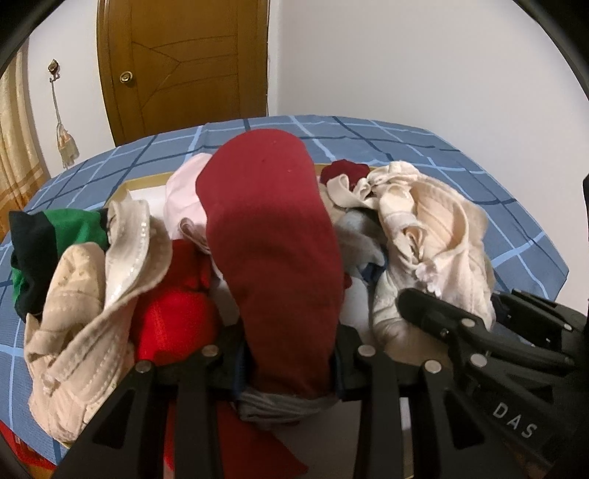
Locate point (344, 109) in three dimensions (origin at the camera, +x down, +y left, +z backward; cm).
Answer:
(-61.6, -24.4, -81.2)

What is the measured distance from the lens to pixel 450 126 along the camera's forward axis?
1.546 ft

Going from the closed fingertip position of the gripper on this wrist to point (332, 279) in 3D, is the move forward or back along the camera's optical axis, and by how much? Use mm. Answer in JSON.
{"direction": "back", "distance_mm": 49}

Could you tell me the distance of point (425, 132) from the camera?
507mm

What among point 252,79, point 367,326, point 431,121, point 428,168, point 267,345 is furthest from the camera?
point 252,79

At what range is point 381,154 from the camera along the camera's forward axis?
0.329 m

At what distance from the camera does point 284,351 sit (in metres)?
0.075

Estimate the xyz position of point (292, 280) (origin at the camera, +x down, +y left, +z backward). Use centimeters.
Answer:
(1.0, -0.2, -7.7)

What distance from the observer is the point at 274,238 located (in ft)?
0.258

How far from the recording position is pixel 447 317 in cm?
8.6

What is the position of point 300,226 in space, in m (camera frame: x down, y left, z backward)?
(-0.009, -0.004, -0.080)

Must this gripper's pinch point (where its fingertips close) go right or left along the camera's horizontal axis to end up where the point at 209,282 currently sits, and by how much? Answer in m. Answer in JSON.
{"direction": "left", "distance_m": 0.055}

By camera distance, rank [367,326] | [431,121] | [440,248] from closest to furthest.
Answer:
[440,248] < [367,326] < [431,121]

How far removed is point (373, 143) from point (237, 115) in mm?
1060

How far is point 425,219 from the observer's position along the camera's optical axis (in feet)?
0.379

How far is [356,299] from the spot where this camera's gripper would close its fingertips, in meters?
0.051

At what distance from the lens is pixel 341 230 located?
0.435ft

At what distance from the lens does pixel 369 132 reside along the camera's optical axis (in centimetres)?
41.3

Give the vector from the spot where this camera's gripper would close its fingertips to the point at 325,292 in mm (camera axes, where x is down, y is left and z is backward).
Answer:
(-20, -13, 52)

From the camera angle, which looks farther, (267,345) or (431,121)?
(431,121)

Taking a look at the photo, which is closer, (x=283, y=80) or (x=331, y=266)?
(x=331, y=266)

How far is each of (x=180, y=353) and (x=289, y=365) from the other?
5.8 centimetres

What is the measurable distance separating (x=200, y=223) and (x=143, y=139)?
431 millimetres

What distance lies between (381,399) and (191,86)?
1.306m

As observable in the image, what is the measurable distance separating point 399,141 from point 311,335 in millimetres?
468

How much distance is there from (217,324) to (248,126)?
40.4 centimetres
